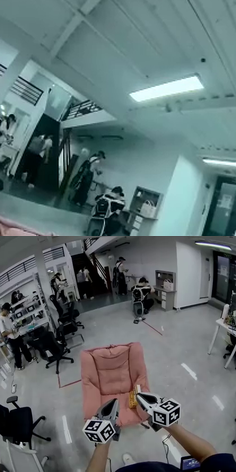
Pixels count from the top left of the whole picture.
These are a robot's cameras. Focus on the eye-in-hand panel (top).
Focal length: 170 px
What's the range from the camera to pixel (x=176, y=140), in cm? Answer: 404.8 centimetres
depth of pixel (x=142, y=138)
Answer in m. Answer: 4.841 metres
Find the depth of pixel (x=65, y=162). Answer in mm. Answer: 5477 millimetres
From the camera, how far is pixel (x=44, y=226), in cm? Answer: 266.4 centimetres
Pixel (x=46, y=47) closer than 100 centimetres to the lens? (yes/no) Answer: no
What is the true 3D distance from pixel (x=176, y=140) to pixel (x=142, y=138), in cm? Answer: 108.9 centimetres
